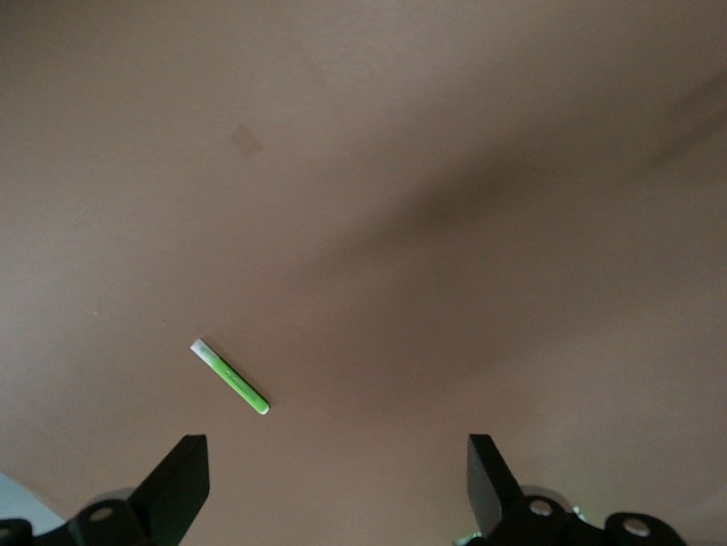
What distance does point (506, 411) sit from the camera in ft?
1.81

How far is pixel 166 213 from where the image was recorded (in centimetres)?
47.9

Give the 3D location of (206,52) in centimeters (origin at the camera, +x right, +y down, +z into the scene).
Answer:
(-14.9, -20.8, 40.4)

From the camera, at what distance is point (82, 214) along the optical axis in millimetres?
490

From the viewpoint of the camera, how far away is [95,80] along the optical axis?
0.42 metres

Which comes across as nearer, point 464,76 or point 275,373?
point 464,76

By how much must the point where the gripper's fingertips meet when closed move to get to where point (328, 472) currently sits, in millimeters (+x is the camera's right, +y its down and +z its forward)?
(-45, 218, 468)

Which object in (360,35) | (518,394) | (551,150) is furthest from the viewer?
(518,394)

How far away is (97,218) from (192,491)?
45.2cm

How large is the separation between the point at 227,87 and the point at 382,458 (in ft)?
1.63

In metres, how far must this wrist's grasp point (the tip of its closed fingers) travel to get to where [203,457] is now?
0.05

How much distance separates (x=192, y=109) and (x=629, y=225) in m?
0.45

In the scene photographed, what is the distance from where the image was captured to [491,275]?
0.47 metres

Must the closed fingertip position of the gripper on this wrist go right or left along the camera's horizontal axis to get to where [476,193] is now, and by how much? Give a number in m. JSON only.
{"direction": "right", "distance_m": 0.119}

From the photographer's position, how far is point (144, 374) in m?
0.58

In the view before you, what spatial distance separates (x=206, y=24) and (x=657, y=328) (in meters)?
0.55

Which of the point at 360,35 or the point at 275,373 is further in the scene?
the point at 275,373

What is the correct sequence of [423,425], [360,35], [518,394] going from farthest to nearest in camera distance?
[423,425] > [518,394] > [360,35]

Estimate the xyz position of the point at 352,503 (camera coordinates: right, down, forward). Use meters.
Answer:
(-0.021, 0.338, 0.657)

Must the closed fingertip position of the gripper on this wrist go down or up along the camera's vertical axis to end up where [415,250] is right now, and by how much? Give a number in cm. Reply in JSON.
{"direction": "up", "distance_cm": 9.1}

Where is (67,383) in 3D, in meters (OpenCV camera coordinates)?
(-0.417, 0.147, 0.607)

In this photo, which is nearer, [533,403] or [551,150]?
[551,150]

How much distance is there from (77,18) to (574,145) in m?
0.47

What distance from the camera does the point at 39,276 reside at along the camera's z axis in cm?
53.3

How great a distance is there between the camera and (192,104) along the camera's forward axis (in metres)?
0.42

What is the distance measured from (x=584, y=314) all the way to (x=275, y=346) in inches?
14.17

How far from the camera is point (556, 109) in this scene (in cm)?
39.5
